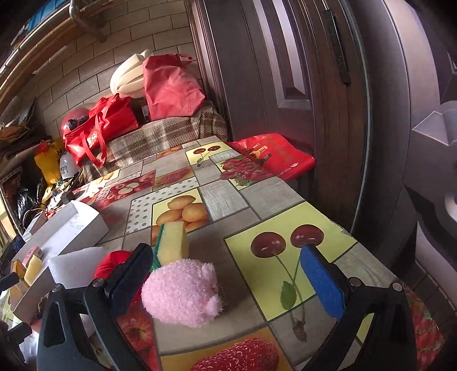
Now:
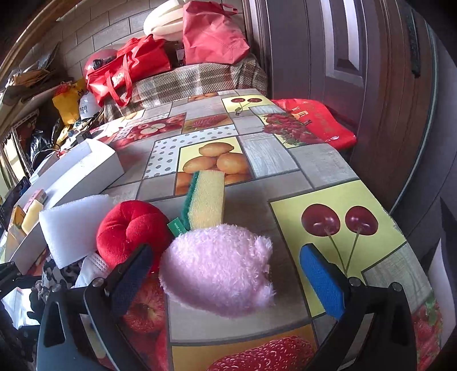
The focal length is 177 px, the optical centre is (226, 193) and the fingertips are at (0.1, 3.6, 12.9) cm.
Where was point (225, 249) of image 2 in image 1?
[181, 274]
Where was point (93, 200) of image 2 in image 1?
[90, 250]
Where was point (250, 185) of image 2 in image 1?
[209, 228]
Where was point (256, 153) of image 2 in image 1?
[213, 200]
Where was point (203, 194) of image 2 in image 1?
[167, 240]
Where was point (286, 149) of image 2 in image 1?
[238, 191]
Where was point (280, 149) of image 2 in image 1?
[233, 192]
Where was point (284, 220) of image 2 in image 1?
[237, 251]
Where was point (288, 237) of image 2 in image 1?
[240, 264]
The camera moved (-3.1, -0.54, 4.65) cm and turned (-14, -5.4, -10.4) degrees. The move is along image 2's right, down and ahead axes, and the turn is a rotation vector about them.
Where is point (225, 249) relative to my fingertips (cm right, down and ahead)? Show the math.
Same point in image 1: (181, 274)
Lens distortion: too large to triangulate
Depth by eye ~ 9.5 cm
Right of the camera = (x - centre x) * depth / focal length = (225 - 226) * 9.5 / 177 = -0.1 cm
Down from the camera = (y - centre y) * depth / focal length = (249 - 193) * 9.5 / 177 = 3.0 cm
From the fingertips = (right, down, depth) - fingertips = (-0.1, 3.0, 9.5) - (0.1, 3.6, 12.9) = (-0.2, -0.6, -3.4) cm
Would the fingertips close on that exact spot? maybe
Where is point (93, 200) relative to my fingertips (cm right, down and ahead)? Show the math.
Same point in image 1: (90, 250)
Lens distortion: too large to triangulate
Depth by eye ~ 13.4 cm
Right of the camera ~ -12.8 cm
Down from the camera ~ 0.7 cm
From the fingertips = (right, down, depth) - fingertips = (-12.8, 0.7, 13.4) - (0.1, 3.6, 12.9) = (-12.9, -2.9, 0.5) cm
Would the fingertips close on that exact spot? no
